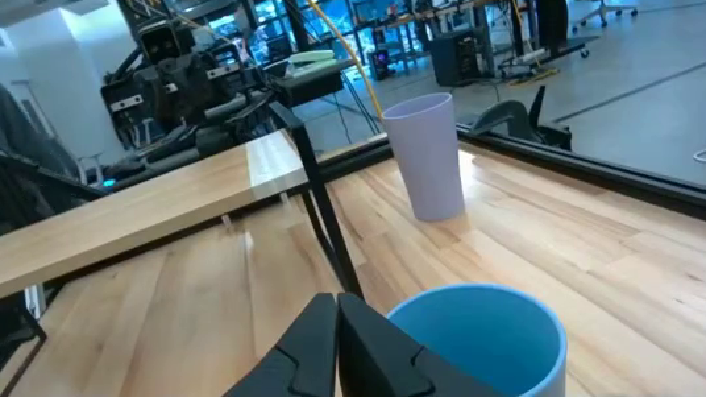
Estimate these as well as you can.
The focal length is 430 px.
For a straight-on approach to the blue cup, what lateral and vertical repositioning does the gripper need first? 8.4 centimeters right and 6.2 centimeters down to line up with the blue cup.
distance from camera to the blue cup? Looks like 21.2 centimeters.
